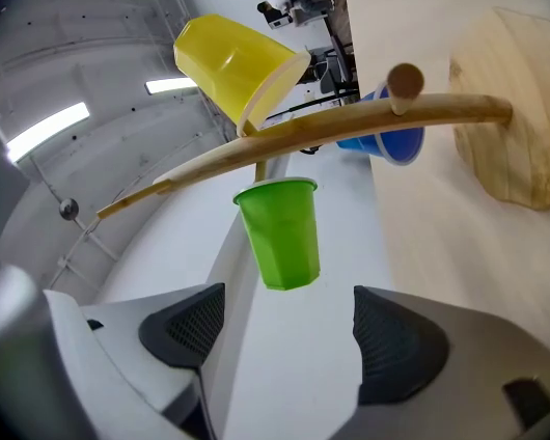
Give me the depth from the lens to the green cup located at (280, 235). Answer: 10.4cm
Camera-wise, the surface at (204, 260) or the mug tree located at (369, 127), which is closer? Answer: the mug tree located at (369, 127)
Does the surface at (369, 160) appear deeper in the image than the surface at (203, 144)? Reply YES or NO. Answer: NO
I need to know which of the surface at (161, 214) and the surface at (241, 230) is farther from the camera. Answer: the surface at (161, 214)
